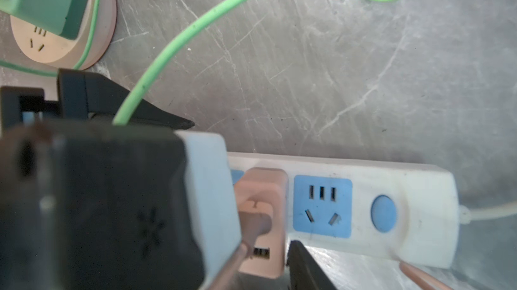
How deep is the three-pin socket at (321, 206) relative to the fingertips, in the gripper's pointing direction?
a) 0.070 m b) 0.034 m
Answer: b)
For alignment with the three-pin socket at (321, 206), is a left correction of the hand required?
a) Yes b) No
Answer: b)
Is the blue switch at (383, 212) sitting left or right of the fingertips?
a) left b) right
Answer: b)
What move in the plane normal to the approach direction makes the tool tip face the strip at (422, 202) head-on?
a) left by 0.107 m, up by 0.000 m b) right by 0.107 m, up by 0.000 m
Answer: b)
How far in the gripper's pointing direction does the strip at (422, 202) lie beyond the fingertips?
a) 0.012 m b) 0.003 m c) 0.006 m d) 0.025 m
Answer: d)
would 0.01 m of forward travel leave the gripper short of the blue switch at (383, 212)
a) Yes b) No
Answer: a)
